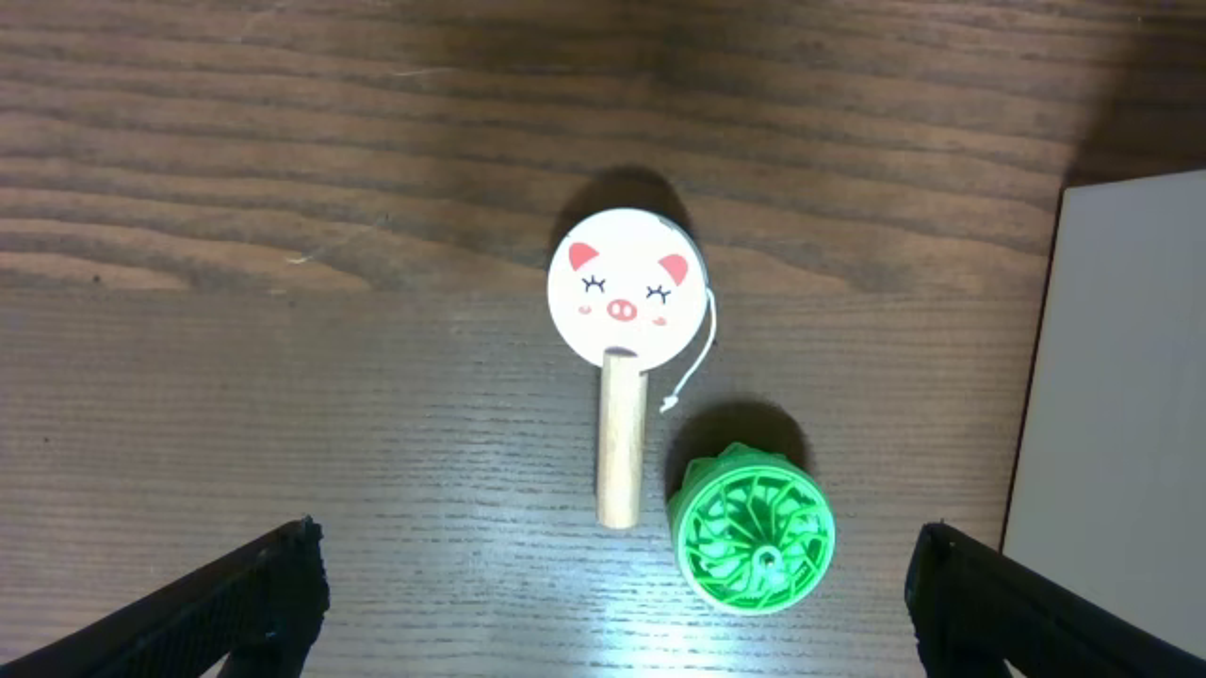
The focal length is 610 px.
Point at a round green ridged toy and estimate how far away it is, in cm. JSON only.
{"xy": [750, 516], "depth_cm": 19.0}
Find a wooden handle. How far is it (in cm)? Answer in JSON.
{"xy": [626, 385], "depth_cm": 19.1}
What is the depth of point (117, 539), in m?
0.214
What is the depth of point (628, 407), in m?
0.193
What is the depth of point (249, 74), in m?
0.194
